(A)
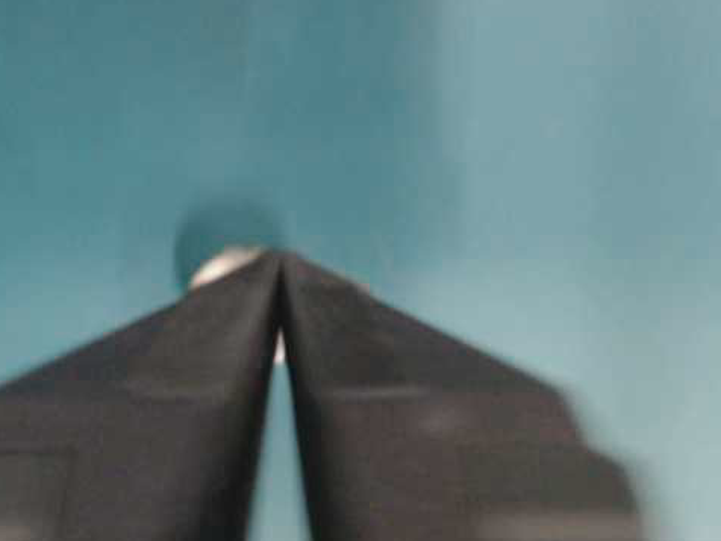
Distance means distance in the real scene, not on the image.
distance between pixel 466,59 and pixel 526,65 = 0.4 in.
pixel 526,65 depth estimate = 7.0 in.
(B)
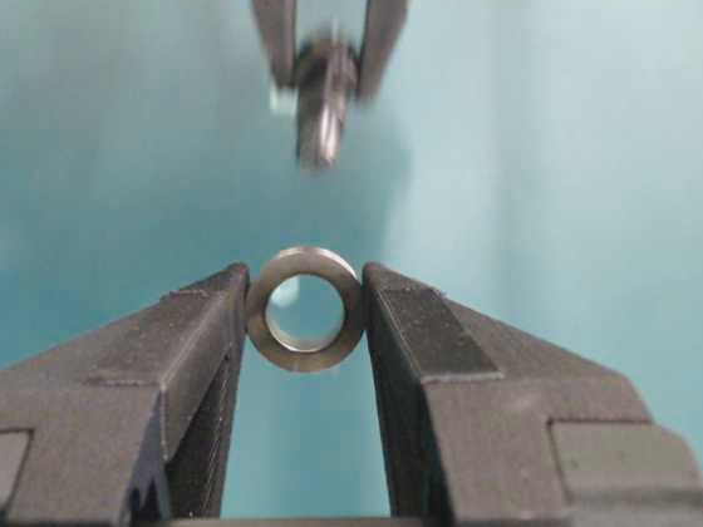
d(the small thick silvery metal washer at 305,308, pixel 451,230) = 2.0 in.
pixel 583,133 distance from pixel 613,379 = 7.7 in.
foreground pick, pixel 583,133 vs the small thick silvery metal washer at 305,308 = The small thick silvery metal washer at 305,308.
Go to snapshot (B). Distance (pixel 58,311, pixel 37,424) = 6.0 in.
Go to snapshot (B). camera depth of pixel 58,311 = 8.5 in.
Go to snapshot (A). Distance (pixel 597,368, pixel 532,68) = 2.3 in.
